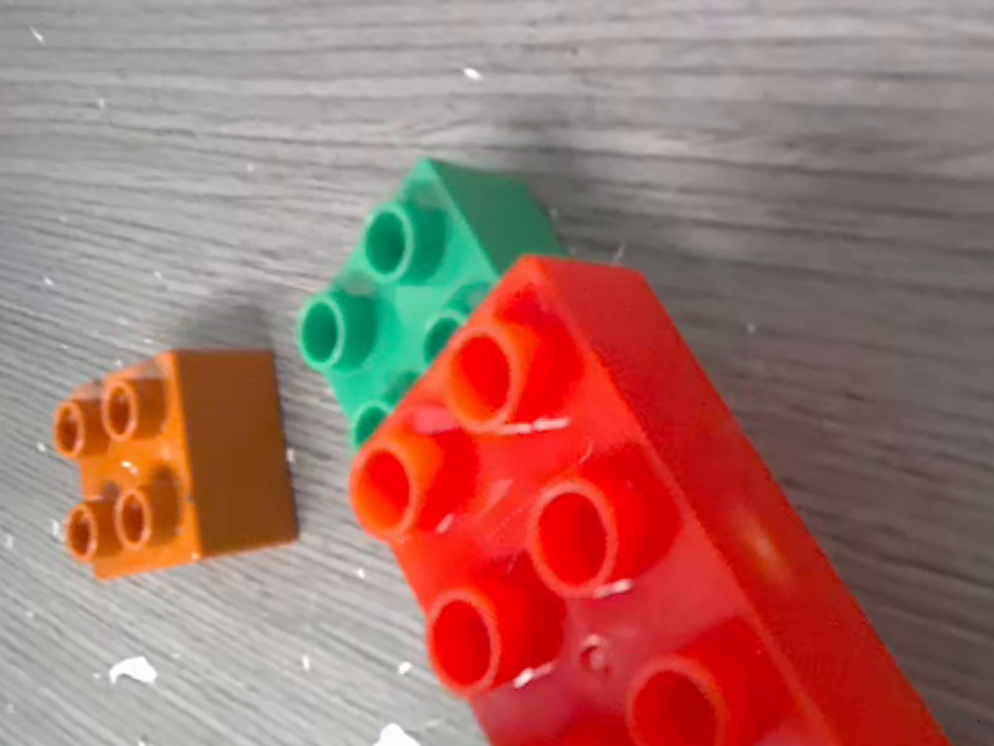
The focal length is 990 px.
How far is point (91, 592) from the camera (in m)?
0.211
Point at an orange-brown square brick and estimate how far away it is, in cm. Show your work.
Position in the image: (172, 435)
Endpoints: (81, 473), (284, 444)
Apparent size = sqrt((284 - 81)**2 + (473 - 444)**2) = 205 px
Real size ~ 3.6 cm
Depth = focal length * real size / apparent size = 990 * 3.6 / 205 = 17.4 cm
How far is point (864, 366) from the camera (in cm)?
11.3
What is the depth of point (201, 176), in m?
0.184
